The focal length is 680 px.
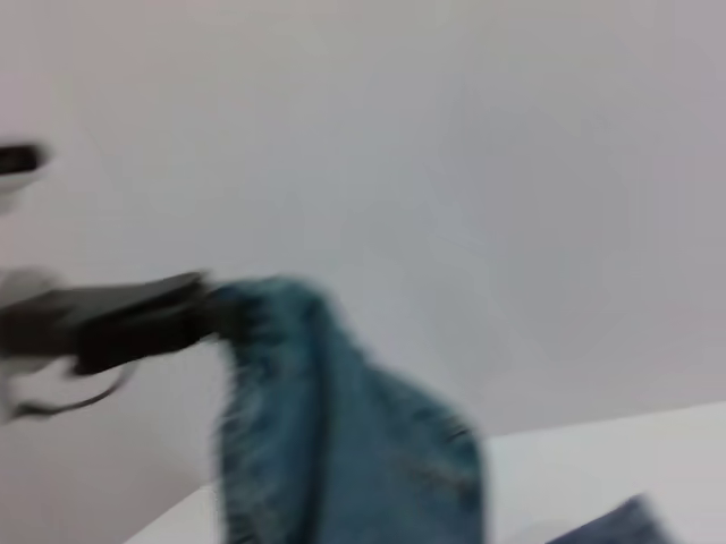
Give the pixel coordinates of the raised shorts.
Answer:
[342,421]

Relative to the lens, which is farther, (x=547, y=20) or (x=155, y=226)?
(x=155, y=226)

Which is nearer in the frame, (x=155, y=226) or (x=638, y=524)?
(x=638, y=524)

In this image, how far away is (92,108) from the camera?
2.263 ft

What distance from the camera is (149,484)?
0.974 meters

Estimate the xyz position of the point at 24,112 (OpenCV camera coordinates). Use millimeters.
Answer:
(-367, -171, 736)

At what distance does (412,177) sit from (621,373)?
0.225 metres

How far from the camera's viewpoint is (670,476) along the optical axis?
463 mm

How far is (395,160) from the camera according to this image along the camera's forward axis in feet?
1.841

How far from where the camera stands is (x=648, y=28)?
428mm

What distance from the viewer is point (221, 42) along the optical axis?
59.2 centimetres

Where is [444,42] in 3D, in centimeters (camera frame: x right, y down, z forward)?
(5.3, -16.8, 50.2)

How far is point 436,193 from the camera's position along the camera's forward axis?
55.5 cm

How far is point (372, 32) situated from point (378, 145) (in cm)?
8.7

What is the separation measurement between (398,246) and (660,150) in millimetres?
224

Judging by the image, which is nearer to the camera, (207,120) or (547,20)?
(547,20)

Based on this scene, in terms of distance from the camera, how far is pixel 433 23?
1.642ft

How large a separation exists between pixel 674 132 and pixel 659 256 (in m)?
0.089
